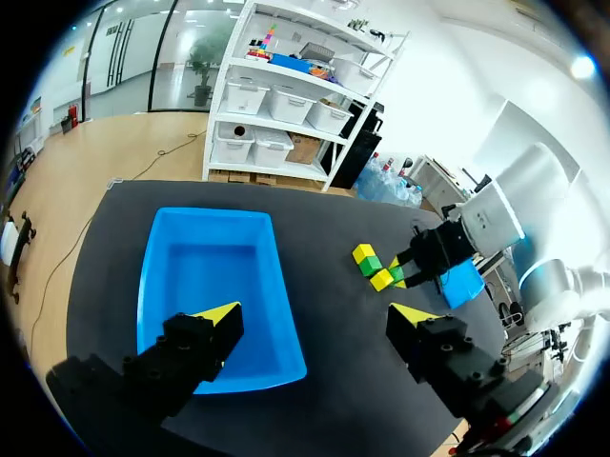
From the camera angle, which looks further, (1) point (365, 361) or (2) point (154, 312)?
(1) point (365, 361)

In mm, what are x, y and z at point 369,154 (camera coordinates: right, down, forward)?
(551, -783, 1855)

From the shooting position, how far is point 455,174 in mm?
2244

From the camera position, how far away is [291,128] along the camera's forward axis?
1.31 m

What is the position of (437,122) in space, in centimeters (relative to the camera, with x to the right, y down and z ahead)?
(164.3, -148.2, 202.0)

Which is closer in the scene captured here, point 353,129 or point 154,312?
point 154,312

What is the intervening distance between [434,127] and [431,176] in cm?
81.7

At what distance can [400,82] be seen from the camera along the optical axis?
62.22 inches

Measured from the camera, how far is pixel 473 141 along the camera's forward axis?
2.34m

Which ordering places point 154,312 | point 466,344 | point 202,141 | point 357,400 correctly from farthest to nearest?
point 202,141 → point 357,400 → point 154,312 → point 466,344

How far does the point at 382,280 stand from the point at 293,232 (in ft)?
0.65

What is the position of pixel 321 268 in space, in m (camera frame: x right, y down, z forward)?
(0.013, 0.066, 0.361)

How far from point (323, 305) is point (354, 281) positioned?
0.288ft

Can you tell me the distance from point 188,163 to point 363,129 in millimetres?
1606

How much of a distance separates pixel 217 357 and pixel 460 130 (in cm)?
349.0

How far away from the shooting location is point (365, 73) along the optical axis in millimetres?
1094

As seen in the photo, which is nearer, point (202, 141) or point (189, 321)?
point (189, 321)

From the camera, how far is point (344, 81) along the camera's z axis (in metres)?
1.14

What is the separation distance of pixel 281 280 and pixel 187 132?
2.30 meters

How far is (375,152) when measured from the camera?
6.749 ft

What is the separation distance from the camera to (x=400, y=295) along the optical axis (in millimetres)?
392

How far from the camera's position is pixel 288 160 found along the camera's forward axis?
67.90 inches

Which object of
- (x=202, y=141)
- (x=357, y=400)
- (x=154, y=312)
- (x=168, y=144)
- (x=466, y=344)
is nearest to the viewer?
(x=466, y=344)
